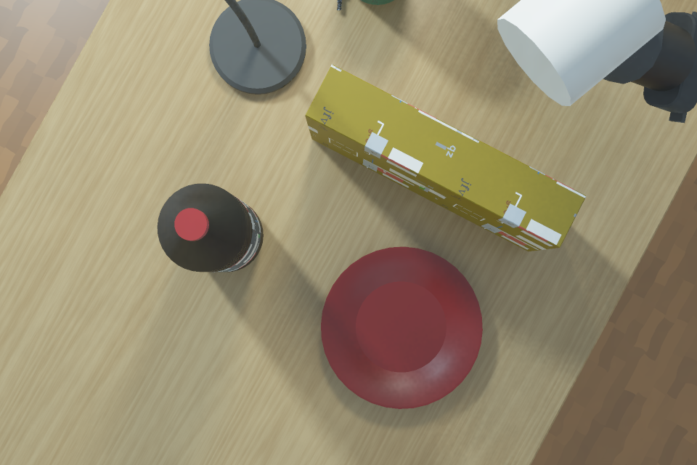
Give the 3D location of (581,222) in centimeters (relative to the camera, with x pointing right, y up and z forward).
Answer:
(27.7, 1.2, 138.2)

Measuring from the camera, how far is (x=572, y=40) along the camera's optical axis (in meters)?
0.944

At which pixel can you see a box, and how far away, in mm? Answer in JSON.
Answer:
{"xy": [441, 163], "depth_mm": 1173}

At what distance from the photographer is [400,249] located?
135.9 cm

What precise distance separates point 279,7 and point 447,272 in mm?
371

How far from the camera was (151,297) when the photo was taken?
1380 millimetres

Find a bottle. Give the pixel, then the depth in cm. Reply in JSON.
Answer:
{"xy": [209, 229], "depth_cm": 109.2}

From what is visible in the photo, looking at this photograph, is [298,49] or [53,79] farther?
[53,79]

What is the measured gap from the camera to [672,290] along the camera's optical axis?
2186 mm

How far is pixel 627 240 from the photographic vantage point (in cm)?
138.1

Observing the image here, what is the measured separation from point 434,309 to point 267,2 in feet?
1.359

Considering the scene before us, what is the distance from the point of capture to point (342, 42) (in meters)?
1.390

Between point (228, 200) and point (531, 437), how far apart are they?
19.35 inches

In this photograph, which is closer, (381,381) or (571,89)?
(571,89)

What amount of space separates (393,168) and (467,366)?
0.873 feet

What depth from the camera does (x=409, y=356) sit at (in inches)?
54.04

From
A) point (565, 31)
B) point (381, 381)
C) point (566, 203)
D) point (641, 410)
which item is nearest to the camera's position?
point (565, 31)

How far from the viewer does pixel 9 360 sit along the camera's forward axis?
54.22 inches

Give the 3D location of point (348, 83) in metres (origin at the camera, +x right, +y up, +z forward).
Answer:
(0.000, 0.151, 1.176)
